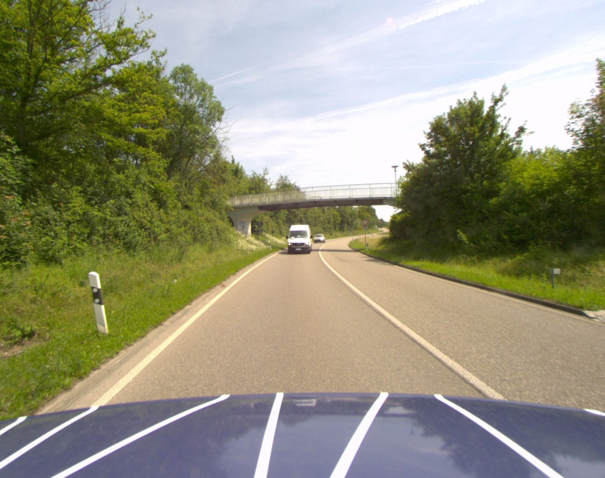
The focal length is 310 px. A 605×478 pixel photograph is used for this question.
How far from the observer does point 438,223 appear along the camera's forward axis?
22.0m

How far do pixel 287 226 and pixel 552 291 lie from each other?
182 ft

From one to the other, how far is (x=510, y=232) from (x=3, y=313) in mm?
18099

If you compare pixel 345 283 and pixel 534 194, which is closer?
pixel 345 283

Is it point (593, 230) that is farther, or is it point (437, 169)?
point (437, 169)

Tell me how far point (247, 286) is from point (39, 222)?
6047 mm

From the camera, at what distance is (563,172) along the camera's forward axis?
13.8m

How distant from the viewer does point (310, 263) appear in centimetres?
1757

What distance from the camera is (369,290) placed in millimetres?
9122

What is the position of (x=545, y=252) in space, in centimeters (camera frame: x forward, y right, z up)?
(1203, 883, -50)

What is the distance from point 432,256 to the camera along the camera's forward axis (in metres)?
19.5

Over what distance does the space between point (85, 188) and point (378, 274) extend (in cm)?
1125

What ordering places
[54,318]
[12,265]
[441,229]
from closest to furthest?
[54,318], [12,265], [441,229]

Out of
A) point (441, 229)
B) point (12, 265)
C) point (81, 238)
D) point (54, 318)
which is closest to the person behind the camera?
point (54, 318)

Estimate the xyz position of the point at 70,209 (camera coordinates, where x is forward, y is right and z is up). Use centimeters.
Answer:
(817, -654, 83)

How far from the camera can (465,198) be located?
1790 centimetres

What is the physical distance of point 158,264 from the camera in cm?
1188

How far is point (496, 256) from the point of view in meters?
14.8

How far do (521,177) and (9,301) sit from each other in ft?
59.5

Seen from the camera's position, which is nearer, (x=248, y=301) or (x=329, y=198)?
(x=248, y=301)

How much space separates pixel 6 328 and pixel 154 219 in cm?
849

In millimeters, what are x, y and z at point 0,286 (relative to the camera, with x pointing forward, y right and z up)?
(5483, -5800, -911)

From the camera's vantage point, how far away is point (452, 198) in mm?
19378
